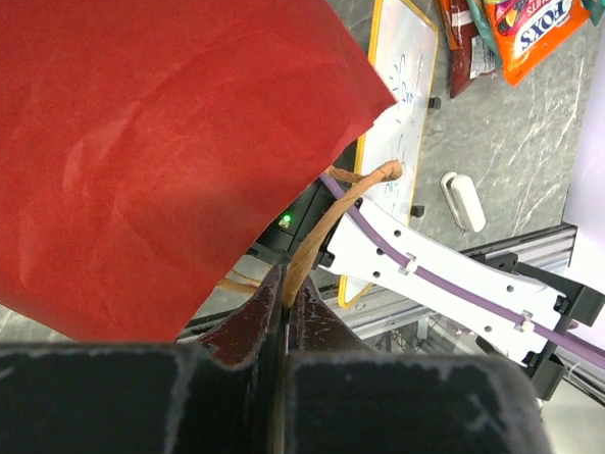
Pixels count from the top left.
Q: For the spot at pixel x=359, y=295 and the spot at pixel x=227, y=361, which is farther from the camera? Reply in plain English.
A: That would be the spot at pixel x=359, y=295.
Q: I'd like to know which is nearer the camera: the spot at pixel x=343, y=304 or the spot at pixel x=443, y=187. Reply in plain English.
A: The spot at pixel x=343, y=304, it seems.
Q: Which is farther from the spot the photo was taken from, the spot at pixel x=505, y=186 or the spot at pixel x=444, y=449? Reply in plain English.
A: I'd go with the spot at pixel x=505, y=186.
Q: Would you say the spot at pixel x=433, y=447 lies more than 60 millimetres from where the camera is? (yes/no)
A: no
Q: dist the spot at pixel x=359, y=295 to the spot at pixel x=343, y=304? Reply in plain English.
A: I get 34 millimetres.
